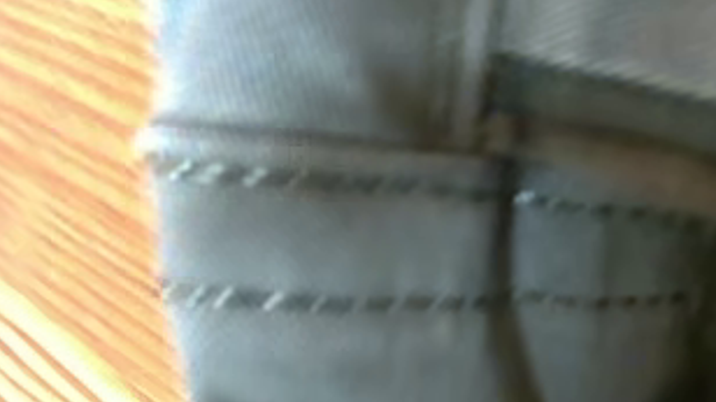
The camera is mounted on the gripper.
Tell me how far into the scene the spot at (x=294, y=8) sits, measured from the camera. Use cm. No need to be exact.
about 9 cm
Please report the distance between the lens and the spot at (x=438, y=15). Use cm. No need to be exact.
about 9 cm
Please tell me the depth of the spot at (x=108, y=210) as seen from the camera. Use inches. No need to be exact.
about 8 in
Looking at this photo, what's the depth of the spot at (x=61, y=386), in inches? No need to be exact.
about 8 in
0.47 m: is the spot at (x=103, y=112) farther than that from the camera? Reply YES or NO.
NO
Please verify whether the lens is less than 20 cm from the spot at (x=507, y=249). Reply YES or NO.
YES
